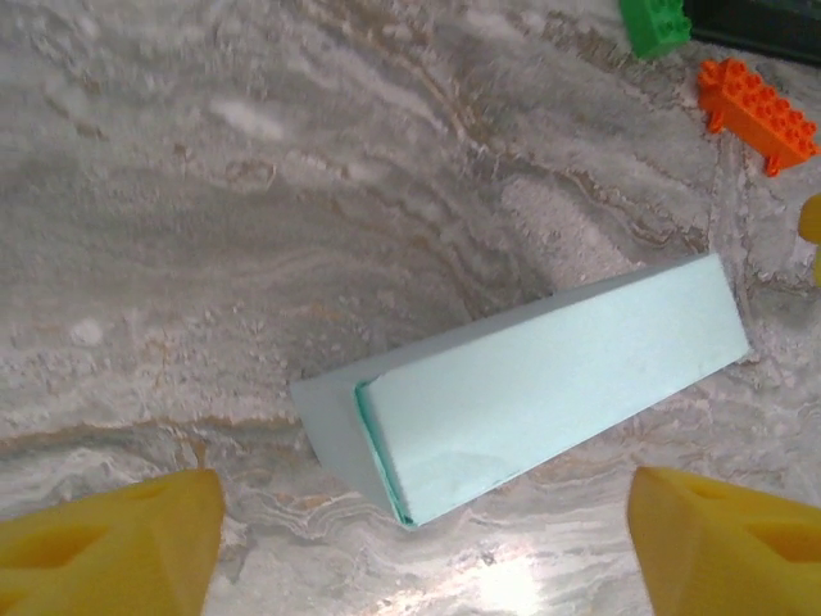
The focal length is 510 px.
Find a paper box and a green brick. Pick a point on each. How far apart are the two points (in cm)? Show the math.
Paper box: pixel (426, 424), depth: about 13.6 cm
Green brick: pixel (657, 25), depth: about 31.9 cm
Offset in the image plane: about 26.2 cm
Depth offset = 31.9 - 13.6 = 18.3 cm
Distance = sqrt(offset in the image plane^2 + depth offset^2) = sqrt(26.2^2 + 18.3^2) = 32.0 cm
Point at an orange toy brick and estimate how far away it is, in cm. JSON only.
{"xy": [739, 103], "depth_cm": 34.4}
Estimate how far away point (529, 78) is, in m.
0.298
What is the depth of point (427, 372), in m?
0.138
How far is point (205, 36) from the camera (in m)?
0.227
